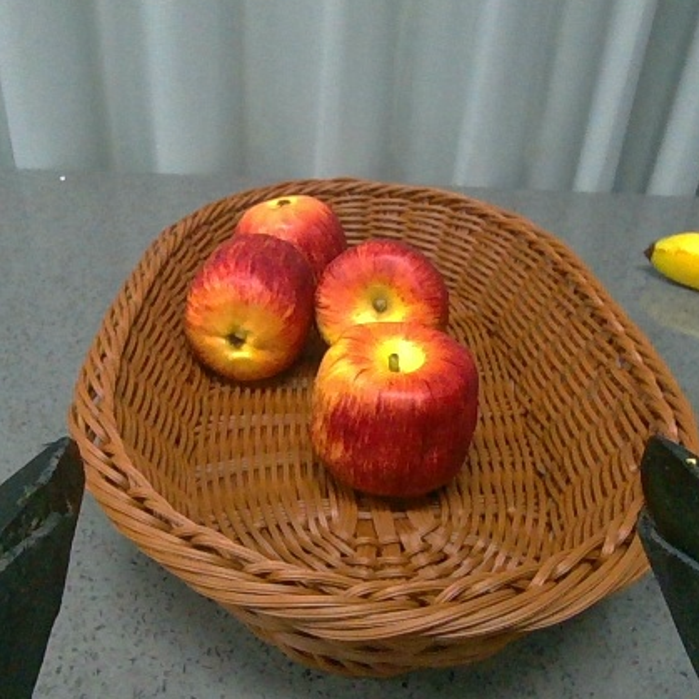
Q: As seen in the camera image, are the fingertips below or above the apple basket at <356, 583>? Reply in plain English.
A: In the camera image, the fingertips are above the apple basket at <356, 583>.
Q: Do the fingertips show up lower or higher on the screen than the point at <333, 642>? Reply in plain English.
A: In the picture, the fingertips appear higher than the point at <333, 642>.
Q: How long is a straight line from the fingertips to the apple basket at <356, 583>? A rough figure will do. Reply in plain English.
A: I estimate 0.09 metres.
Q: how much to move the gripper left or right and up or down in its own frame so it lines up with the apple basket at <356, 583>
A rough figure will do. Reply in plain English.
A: Move 0.01 metres to the right and 0.08 metres down.
